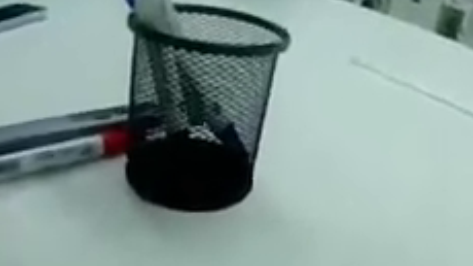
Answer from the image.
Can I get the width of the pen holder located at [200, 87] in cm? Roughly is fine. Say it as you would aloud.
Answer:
seven centimetres
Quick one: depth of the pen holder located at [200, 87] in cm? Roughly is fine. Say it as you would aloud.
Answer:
twenty centimetres
